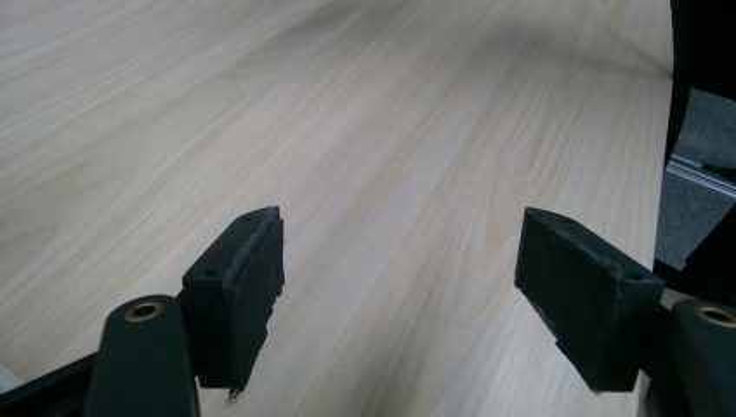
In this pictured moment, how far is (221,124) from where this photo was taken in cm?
20.9

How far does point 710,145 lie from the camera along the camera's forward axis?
1126 millimetres

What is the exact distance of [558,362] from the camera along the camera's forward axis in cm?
14.6

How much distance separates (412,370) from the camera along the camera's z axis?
0.461 feet

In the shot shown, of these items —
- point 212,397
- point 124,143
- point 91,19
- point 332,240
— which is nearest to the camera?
point 212,397

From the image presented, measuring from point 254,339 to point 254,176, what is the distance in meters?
0.12

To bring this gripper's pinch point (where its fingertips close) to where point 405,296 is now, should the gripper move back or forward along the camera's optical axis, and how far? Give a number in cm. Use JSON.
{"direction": "forward", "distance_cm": 4.4}

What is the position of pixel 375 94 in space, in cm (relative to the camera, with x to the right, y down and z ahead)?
(0.5, -7.1, 23.4)

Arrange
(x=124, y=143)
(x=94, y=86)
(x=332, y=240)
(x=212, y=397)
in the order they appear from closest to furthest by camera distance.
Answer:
(x=212, y=397) → (x=332, y=240) → (x=124, y=143) → (x=94, y=86)

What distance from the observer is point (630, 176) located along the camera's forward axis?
8.21 inches

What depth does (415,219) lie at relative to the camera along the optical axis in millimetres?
181

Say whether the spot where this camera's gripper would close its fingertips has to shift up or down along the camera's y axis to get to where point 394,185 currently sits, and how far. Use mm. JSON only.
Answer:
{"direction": "up", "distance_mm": 20}

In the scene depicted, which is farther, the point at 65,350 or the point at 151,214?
the point at 151,214

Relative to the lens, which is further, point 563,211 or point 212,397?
point 563,211

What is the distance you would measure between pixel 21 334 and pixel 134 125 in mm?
112

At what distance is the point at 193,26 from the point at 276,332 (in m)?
0.23

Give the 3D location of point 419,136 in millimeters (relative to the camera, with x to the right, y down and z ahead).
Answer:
(29, -41, 215)

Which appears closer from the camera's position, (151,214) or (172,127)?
(151,214)

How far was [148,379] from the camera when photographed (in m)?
0.05

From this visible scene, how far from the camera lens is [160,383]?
50mm

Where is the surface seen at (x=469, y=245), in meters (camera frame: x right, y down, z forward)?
(0.047, 0.017, 0.175)

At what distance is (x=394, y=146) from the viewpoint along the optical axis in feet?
0.68

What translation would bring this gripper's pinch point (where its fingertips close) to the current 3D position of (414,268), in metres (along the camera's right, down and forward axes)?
(0.011, 0.019, 0.052)

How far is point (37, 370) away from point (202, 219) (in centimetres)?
7.7

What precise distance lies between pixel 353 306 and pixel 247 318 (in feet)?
0.28

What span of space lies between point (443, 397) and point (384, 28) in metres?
0.25

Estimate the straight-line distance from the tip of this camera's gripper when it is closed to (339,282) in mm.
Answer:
56
